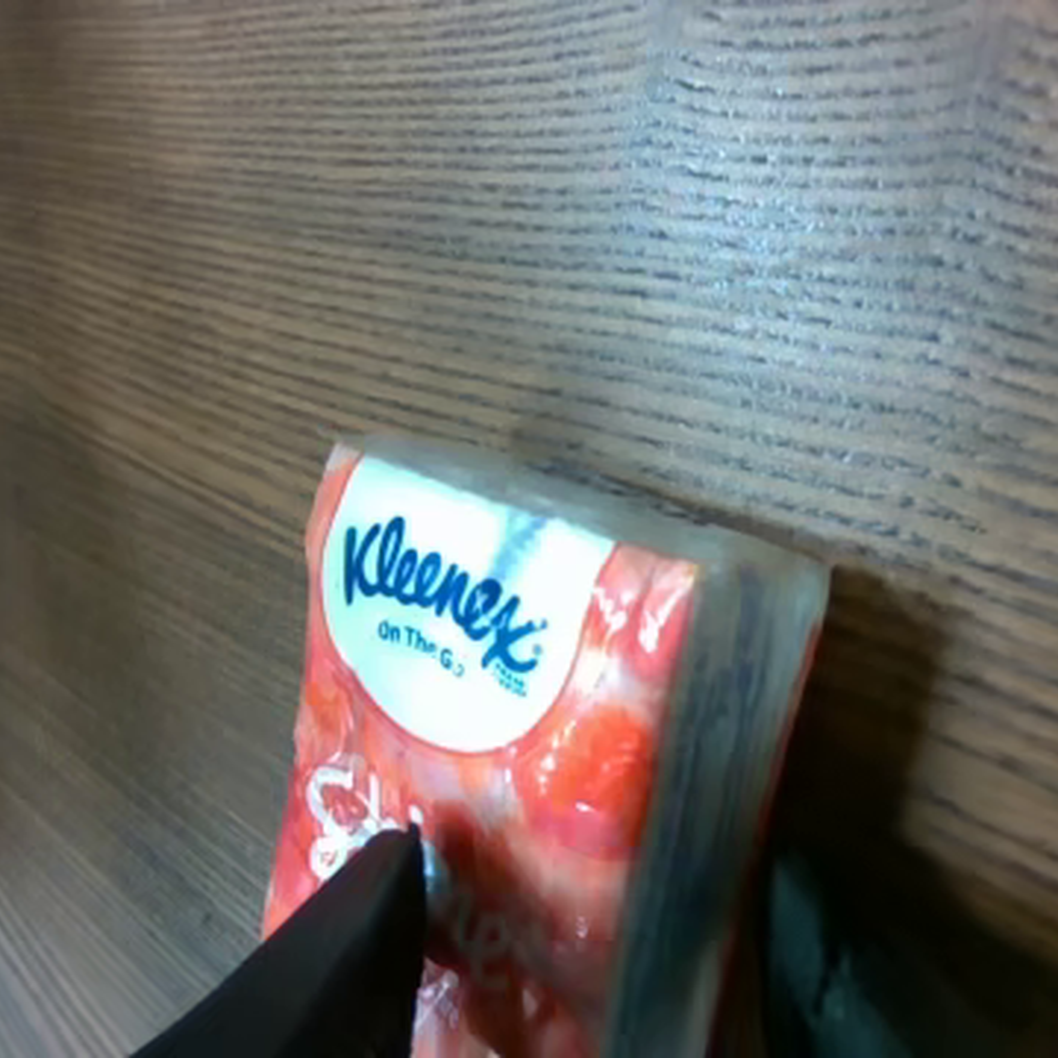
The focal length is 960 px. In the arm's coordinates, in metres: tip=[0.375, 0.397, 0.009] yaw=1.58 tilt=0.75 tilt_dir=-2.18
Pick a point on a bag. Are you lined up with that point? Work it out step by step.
Bag: pixel (562, 633)
Where the gripper would land if it went straight down: (588, 876)
Error right in the picture ≈ 0.005 m, ignoring height (the point only appears left of the landing spot because of the viewpoint)
Error up in the picture ≈ 0.026 m
Picture right, in the arm's axes = (cos(yaw), sin(yaw)) = (cos(1.58), sin(1.58)) = (-0.009, 1.000)
Picture up, in the arm's axes = (-sin(yaw), cos(yaw)) = (-1.000, -0.009)
Move = error right · picture right + error up · picture up = 0.005 · (-0.009, 1.000) + 0.026 · (-1.000, -0.009) = (-0.026, 0.005) m
Goal = tip + move = (0.375, 0.397) + (-0.026, 0.005) = (0.349, 0.402) m
Distance to move = √((-0.026)² + 0.005²) = 0.026 m
Lined up (within 0.02 m)? 0.026 ≥ 0.02, so no
